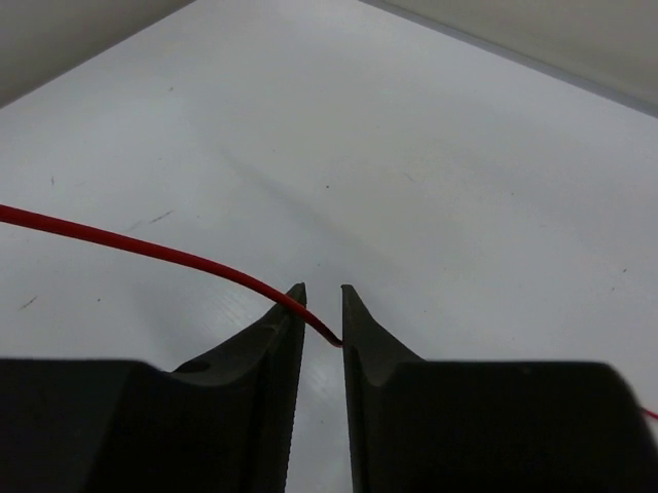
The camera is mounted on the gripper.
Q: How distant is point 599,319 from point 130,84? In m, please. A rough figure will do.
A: About 0.57m
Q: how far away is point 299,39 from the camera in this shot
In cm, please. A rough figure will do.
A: About 52cm
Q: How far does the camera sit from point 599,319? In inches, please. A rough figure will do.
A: About 12in
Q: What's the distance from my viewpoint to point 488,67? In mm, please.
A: About 458mm
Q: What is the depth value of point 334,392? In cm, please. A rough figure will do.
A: About 28cm
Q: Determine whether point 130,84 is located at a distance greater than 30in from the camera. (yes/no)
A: No
